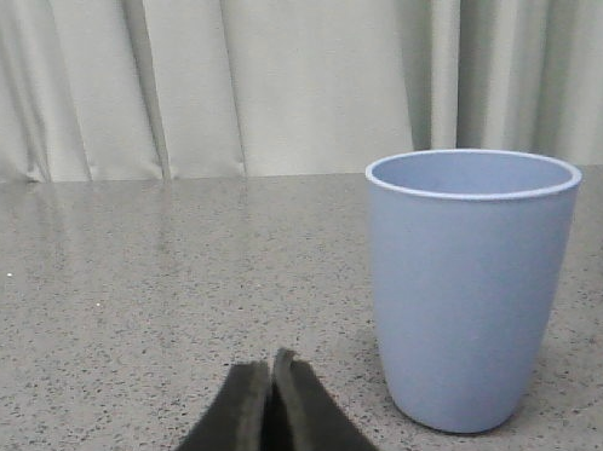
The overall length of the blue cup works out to twelve centimetres.
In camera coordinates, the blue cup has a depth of twenty-one centimetres.
